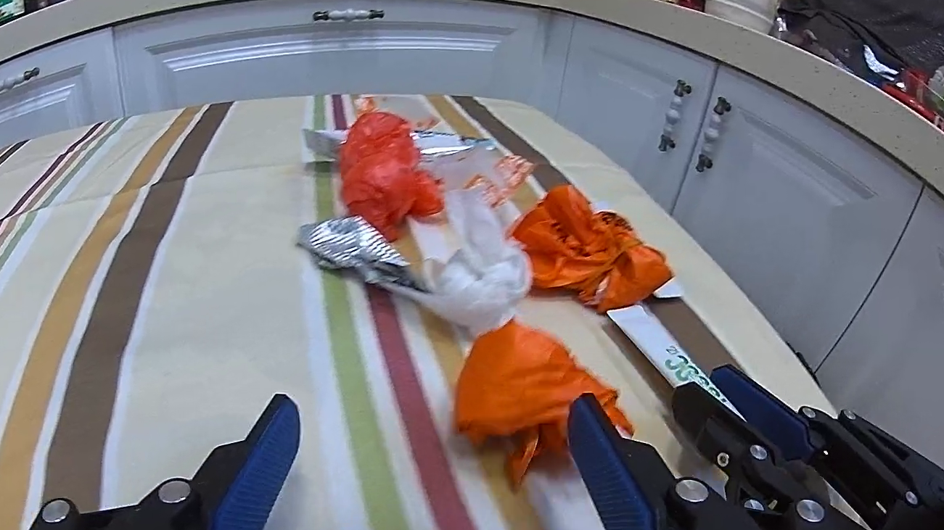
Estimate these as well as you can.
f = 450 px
Tell me the width of the orange plastic bag @ (585, 249) in the real world.
[1] 6.9 centimetres [2] 1.8 centimetres [3] 13.4 centimetres [4] 3.6 centimetres
1

